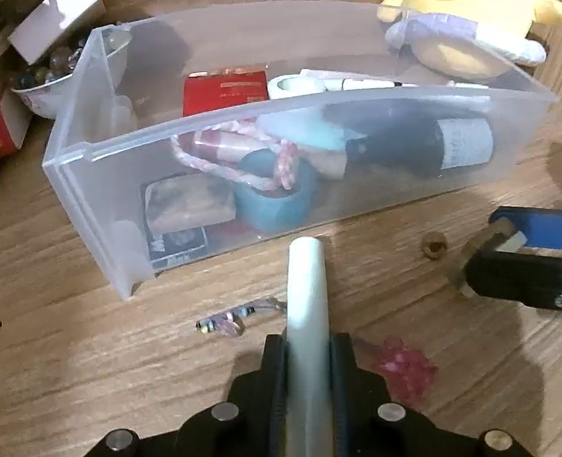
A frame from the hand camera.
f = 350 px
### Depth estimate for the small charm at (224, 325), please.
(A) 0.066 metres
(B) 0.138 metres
B

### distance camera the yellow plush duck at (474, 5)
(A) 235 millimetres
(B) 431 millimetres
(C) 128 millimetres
A

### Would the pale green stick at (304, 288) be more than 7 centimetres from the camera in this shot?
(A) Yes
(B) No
A

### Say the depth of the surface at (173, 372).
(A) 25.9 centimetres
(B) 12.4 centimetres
B

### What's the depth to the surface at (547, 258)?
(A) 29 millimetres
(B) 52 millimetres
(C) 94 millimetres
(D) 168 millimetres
C

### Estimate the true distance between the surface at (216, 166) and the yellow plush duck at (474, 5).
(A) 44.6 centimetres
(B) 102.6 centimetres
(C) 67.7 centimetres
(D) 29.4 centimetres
D

